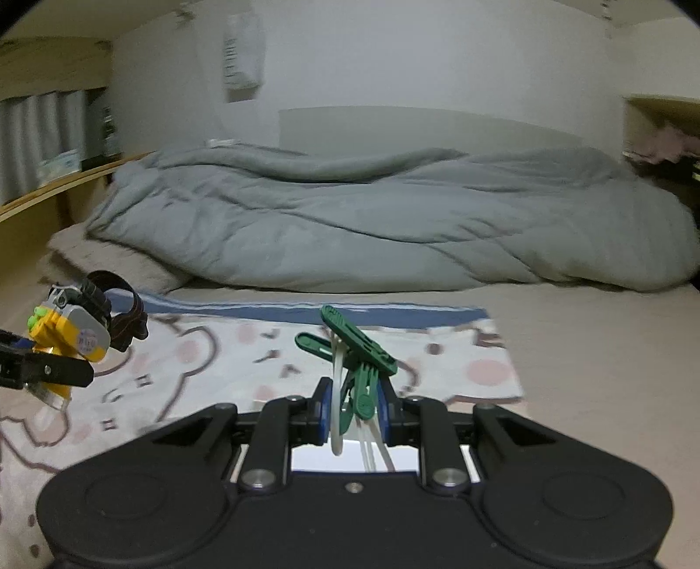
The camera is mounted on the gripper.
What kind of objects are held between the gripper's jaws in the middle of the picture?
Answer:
Green clothes pegs
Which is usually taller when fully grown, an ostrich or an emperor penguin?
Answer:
An ostrich is usually taller than an emperor penguin.
Verify: the point at [497, 300] has smaller depth from the camera than the point at [363, 120]. (yes/no)
Answer:
yes
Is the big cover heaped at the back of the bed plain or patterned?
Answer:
Plain
I need to know if the crumpled grey duvet at [372, 228] is closer than 400 mm to the camera. (yes/no)
Answer:
no
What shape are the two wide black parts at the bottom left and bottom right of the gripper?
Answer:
They are rounded, like discs.
